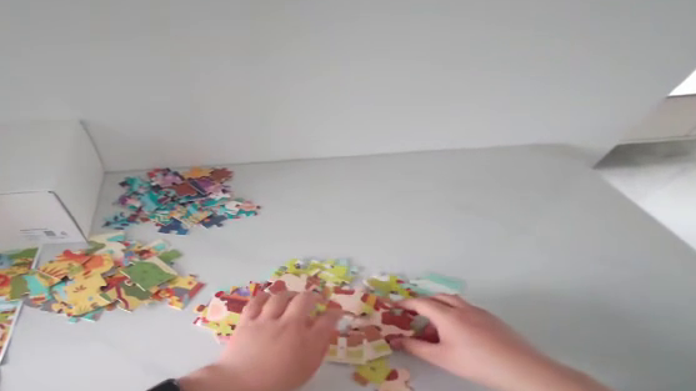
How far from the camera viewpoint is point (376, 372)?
16.09 inches

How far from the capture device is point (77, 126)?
571mm

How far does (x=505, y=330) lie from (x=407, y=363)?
0.371ft

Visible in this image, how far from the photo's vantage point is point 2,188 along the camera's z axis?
1.596 feet

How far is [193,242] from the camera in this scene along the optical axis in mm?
545

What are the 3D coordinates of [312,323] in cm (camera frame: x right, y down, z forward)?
(-2.8, 15.5, 35.4)

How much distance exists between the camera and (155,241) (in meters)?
0.530

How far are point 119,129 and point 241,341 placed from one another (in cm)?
60.7

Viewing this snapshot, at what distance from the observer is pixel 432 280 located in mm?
551

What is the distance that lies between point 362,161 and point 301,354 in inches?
21.04

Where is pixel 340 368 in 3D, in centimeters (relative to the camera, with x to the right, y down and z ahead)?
(0.1, 24.6, 40.3)

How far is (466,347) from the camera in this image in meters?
0.374

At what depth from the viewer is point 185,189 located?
25.33 inches

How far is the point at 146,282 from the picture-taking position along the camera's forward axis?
45.1 centimetres

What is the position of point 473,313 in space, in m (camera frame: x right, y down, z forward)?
(0.121, 0.150, 0.405)
